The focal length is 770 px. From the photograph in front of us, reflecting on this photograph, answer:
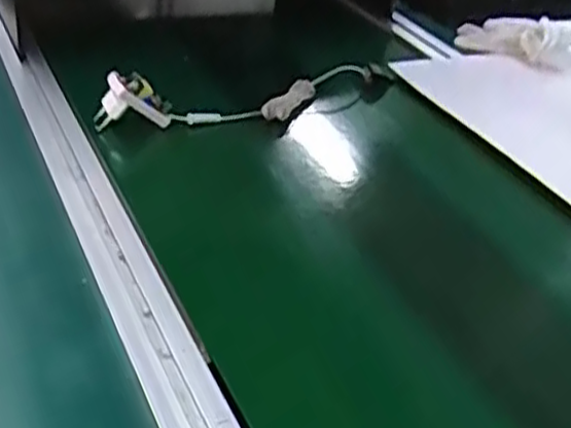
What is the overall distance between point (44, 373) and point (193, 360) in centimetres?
8.5

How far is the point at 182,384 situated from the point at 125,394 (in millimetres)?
35

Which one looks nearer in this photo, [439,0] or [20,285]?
[20,285]

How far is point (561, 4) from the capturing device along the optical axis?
1074 mm

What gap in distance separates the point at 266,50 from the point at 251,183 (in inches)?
9.83

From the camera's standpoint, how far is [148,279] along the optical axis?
0.509m

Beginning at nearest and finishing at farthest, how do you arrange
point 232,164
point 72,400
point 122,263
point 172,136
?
point 72,400
point 122,263
point 172,136
point 232,164

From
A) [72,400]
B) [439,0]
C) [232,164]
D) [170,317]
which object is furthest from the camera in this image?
[439,0]

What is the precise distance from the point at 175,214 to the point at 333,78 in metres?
0.214

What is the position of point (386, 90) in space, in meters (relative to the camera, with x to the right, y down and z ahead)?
(0.104, -0.128, 0.807)

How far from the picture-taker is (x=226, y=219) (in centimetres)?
84.2

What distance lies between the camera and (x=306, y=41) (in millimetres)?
970

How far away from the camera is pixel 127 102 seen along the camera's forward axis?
25.99 inches

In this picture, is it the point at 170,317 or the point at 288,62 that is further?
the point at 288,62

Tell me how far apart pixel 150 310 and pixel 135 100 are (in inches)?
9.60

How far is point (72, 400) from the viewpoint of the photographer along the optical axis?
16.14 inches

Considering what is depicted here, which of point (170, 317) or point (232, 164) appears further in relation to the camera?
point (232, 164)

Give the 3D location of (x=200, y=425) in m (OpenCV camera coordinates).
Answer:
(-0.046, 0.114, 0.415)

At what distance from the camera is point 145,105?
26.26 inches

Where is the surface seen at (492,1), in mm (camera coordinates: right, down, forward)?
(269, -277, 1026)

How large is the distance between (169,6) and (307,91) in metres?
0.845

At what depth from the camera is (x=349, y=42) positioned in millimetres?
980

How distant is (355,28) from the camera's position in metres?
0.974
